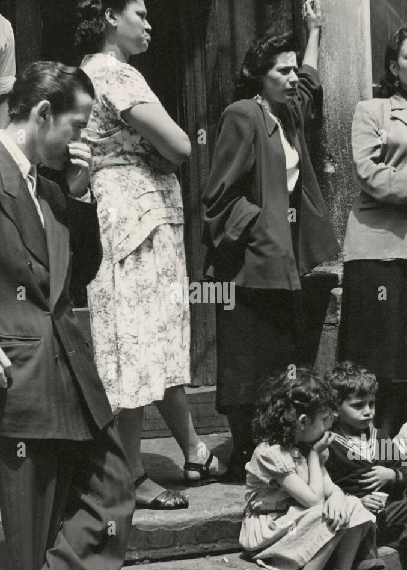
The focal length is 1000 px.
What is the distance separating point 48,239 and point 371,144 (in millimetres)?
2063

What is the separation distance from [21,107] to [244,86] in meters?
1.77

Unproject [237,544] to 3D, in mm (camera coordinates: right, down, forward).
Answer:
(147, 1112, 4255)

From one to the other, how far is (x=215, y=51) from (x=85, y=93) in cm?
260

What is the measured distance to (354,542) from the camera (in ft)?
13.2

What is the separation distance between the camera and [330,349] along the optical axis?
512cm

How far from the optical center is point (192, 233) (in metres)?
5.93

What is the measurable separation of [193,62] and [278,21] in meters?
0.56

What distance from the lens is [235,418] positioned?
4.64 m

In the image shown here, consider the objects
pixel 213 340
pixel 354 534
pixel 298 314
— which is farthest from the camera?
pixel 213 340

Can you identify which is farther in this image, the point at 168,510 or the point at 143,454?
the point at 143,454

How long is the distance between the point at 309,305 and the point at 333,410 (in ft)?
3.77

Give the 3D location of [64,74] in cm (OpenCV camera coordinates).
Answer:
(-46, -69, 330)

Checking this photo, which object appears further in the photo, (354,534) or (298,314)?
(298,314)

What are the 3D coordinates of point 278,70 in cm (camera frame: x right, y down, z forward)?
(35, -100, 470)

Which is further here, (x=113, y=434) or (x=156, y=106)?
(x=156, y=106)

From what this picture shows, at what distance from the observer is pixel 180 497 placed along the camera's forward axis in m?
4.19

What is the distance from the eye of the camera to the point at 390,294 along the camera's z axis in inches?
186

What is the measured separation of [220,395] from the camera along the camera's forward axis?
462 cm

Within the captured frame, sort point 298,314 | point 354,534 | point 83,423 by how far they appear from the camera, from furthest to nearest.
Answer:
point 298,314 → point 354,534 → point 83,423

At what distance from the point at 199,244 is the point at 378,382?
161 cm

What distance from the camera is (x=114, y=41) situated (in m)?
4.25

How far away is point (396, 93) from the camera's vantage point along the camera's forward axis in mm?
4941
